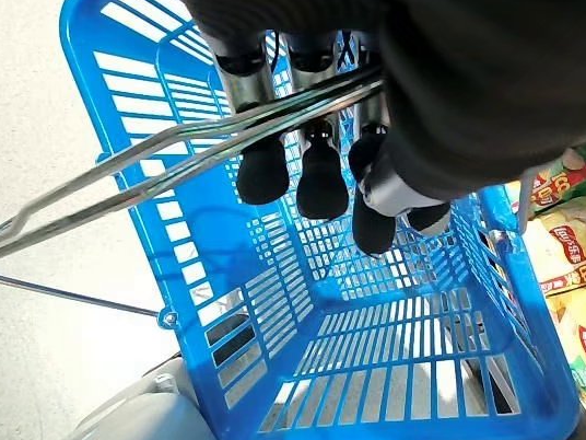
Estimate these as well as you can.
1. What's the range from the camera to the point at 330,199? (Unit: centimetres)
I'd estimate 12.6 cm.
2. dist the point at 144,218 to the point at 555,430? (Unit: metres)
Roughly 0.297 m in a straight line.
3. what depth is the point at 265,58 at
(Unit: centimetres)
Depth: 10.5 cm.
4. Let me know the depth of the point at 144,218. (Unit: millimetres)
It's roughly 272 mm from the lens.
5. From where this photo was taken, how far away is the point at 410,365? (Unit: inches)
The depth is 10.9 in.
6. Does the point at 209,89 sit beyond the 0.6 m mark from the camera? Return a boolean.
False
